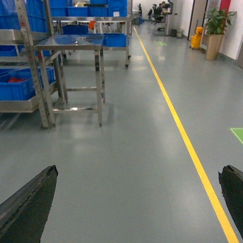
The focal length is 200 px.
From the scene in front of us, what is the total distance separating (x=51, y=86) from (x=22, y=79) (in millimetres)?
317

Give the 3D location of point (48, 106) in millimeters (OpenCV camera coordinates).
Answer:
(-676, -144, 1893)

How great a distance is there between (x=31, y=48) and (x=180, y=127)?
1503mm

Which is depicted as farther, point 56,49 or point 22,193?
point 56,49

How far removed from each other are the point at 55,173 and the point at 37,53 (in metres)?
1.800

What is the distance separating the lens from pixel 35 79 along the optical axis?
172.4 centimetres

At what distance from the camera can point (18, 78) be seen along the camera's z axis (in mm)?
2056

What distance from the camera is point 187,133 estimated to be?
194.3cm

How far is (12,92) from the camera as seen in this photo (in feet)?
5.486

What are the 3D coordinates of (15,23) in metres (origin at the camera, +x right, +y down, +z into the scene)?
(-0.953, -0.883, 1.833)

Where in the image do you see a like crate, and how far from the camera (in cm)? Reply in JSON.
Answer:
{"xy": [6, 86], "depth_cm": 164.2}

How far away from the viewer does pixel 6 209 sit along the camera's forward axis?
6.8 centimetres

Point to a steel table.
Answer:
(72,42)

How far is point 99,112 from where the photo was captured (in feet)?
6.373

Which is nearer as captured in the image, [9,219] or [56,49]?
[9,219]

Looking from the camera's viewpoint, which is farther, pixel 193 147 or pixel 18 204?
pixel 193 147

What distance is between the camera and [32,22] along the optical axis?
1862mm

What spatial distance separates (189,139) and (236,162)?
0.425 m

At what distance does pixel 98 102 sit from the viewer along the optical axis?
6.208 feet
